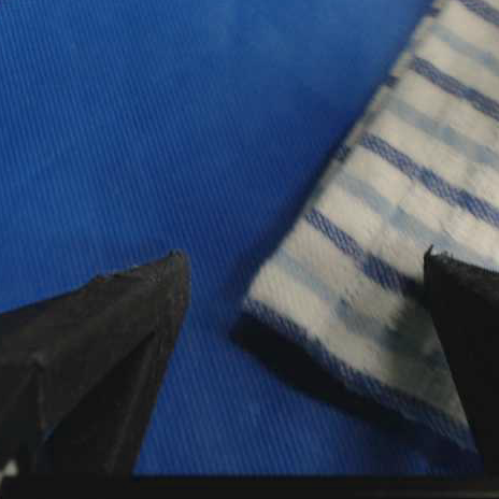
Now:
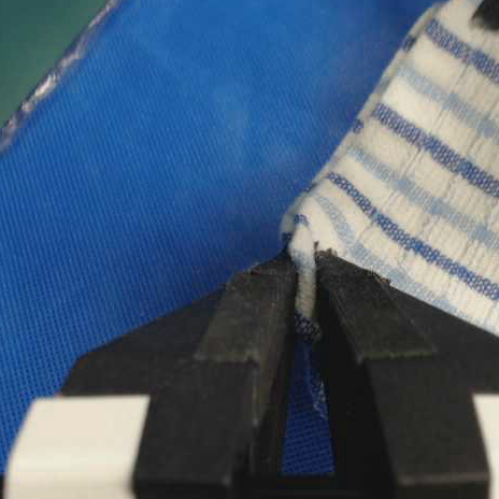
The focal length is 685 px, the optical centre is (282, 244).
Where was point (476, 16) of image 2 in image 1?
out of view
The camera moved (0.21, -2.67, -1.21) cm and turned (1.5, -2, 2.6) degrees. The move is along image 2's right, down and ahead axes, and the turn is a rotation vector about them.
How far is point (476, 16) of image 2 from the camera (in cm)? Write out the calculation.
In image 1: out of view, so can't triangulate
Depth by eye ≈ 20.4 cm
